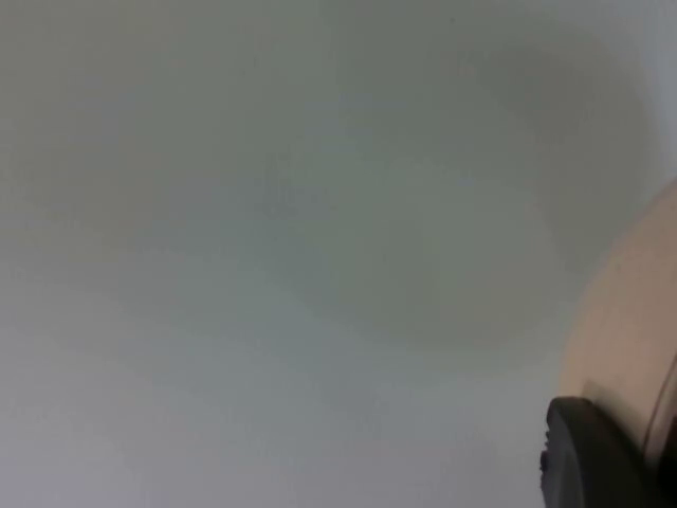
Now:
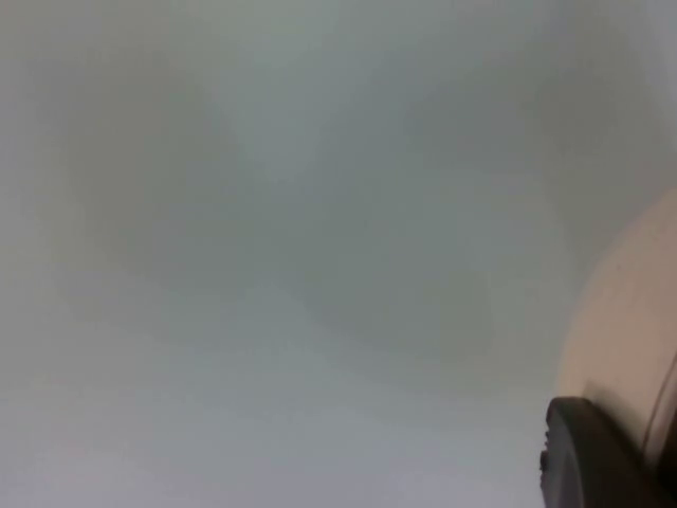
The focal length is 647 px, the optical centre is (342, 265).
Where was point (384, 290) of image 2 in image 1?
[302, 217]
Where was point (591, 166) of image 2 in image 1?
[518, 90]
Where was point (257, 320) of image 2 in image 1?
[164, 247]
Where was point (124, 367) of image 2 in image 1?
[14, 297]
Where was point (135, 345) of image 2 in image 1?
[27, 273]
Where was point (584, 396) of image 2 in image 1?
on the gripper
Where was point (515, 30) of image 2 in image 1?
out of view
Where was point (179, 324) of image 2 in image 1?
[76, 250]
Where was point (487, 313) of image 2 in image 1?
[408, 243]
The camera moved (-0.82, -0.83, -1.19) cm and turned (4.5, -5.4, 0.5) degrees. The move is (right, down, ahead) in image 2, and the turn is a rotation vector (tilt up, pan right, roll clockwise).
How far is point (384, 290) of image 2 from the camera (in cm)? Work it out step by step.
Same point in image 1: (302, 217)
Lens distortion: small
Corrected for the turn = (302, 217) rotated by (-4.5, 5.4, -0.5) degrees = (363, 268)
Disparity in y = 268 - 290 = -22 px
Pixels from centre = 268 - 265 = 3 px
Depth = (focal length * move down - pixels from centre * move ahead) / disparity = (647 * (-0.83) - 3 * (-1.19)) / (-22) = (-537.01 - (-3.57)) / (-22) = -533.44 / (-22) = 24.2 cm
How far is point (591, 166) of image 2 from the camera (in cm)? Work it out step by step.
Same point in image 1: (518, 90)
Lens distortion: small
Corrected for the turn = (518, 90) rotated by (-4.5, 5.4, -0.5) degrees = (580, 137)
Disparity in y = 137 - 166 = -29 px
Pixels from centre = 137 - 265 = -128 px
Depth = (focal length * move down - pixels from centre * move ahead) / disparity = (647 * (-0.83) - (-128) * (-1.19)) / (-29) = (-537.01 - 152.32) / (-29) = -689.33 / (-29) = 23.8 cm
